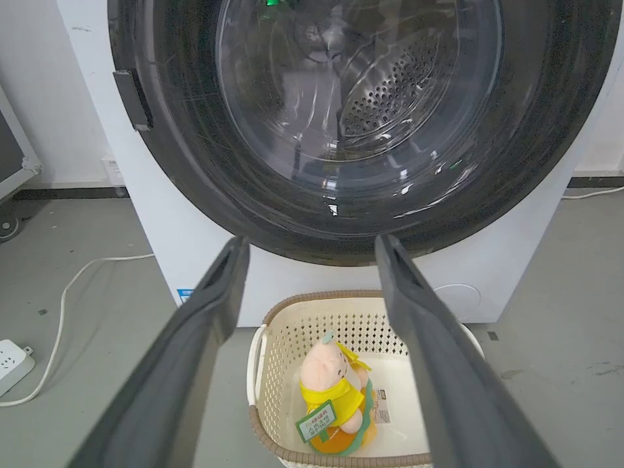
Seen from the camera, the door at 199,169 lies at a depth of 0.375 m.
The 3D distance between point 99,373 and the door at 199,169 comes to 0.492 m.
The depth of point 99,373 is 0.604 m.
